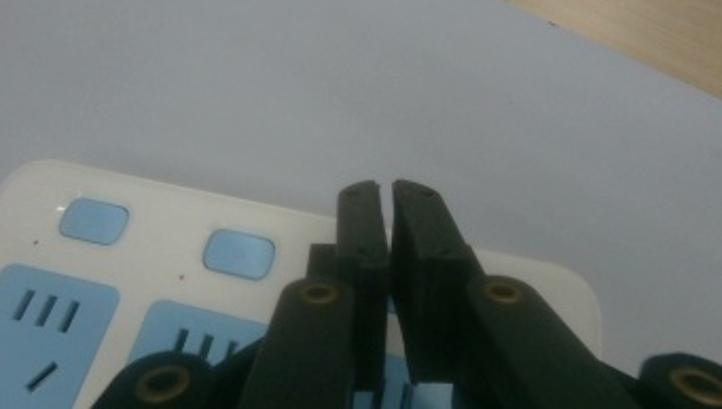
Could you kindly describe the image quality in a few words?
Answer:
Slightly soft and grainy.
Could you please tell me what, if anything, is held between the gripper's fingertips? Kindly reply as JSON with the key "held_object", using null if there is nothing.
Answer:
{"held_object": null}
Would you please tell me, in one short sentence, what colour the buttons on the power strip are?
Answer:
The buttons are light blue.
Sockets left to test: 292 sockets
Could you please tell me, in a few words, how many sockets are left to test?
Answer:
292 sockets
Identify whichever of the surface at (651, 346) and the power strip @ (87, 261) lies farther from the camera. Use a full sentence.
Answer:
Of the surface at (651, 346) and the power strip @ (87, 261), the one farther from the camera is the surface at (651, 346).
